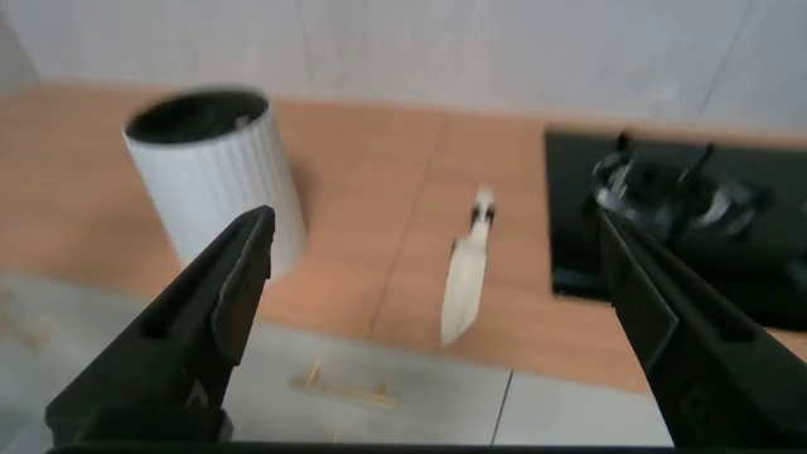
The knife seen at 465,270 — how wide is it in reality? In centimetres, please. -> 4.1 cm, roughly.
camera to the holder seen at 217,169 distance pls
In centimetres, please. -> It's about 38.4 cm away.
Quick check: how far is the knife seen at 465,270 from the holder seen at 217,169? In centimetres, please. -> Straight line: 29.4 cm.
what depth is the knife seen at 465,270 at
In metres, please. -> I'd say 0.497 m.
